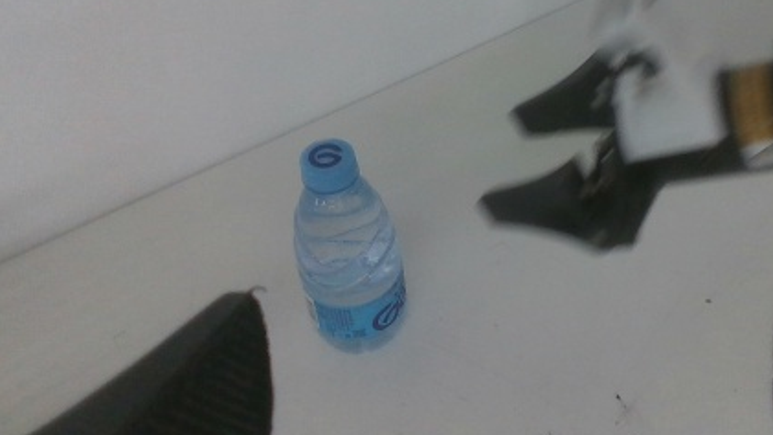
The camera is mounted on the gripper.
Operator: How far must the fingertips go to be at the bottle at (x=346, y=239) in metres?
Robot: 0.390 m from the fingertips.
